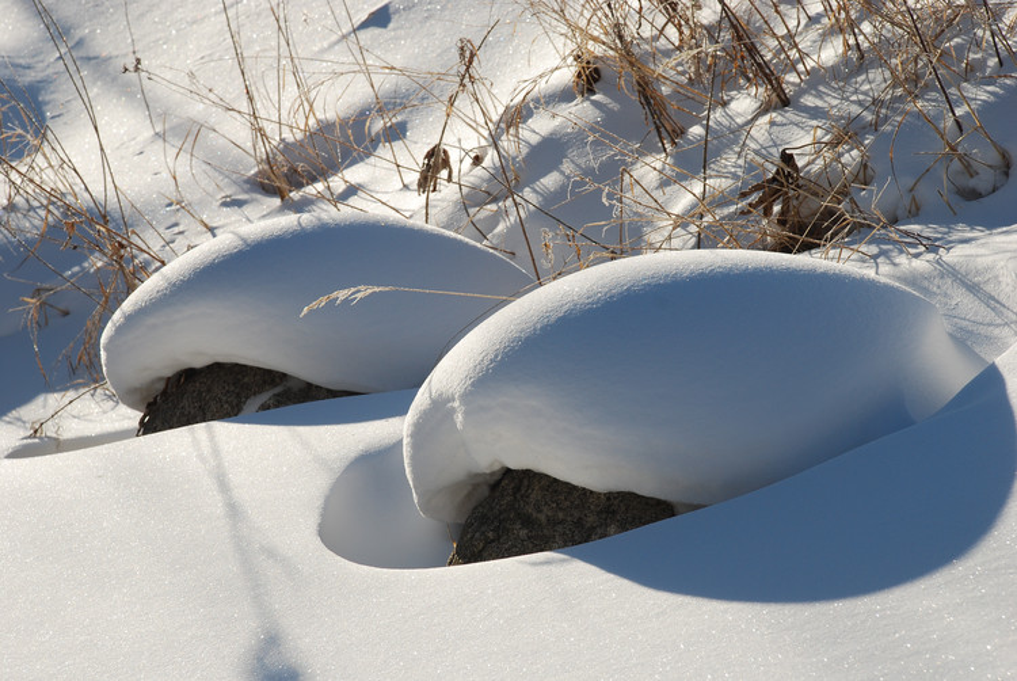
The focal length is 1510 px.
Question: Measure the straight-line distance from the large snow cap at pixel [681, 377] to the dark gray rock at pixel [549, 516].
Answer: Just about 0.40 m.

